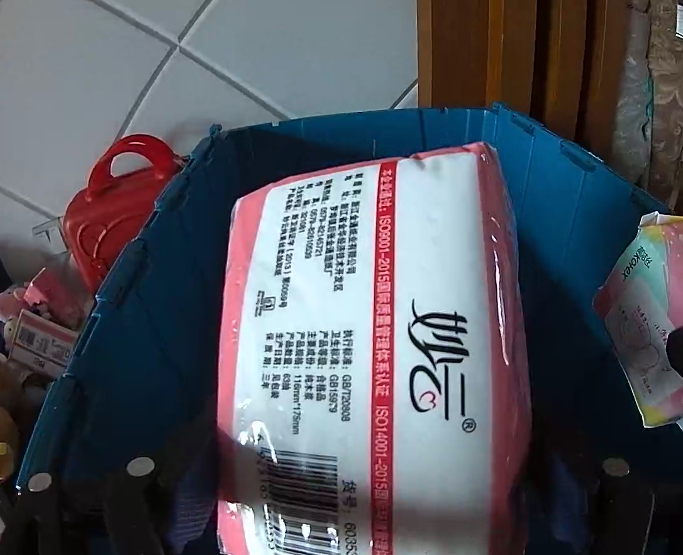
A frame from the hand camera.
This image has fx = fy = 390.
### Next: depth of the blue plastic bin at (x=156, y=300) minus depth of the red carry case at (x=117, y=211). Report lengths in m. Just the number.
-0.294

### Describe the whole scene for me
A large white and pink package printed with Chinese text and a barcode fills the middle of the view, in front of an open blue bin. A red case with a handle and some smaller items sit to the left, and a colourful pack is at the right edge. Behind the bin are white wall tiles and brown wooden panels.

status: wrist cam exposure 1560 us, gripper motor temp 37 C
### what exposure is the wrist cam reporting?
The wrist cam exposure is 1560 us.

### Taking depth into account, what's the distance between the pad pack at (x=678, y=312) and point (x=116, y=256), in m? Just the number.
0.678

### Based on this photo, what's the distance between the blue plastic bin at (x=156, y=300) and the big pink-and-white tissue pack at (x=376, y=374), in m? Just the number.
0.200

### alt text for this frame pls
A pink and white pack with Chinese text is held over an open blue plastic bin, with a red case off to the left.

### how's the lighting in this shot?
It's uneven, with the top of the package well lit and the bottom corners of the frame quite dark.

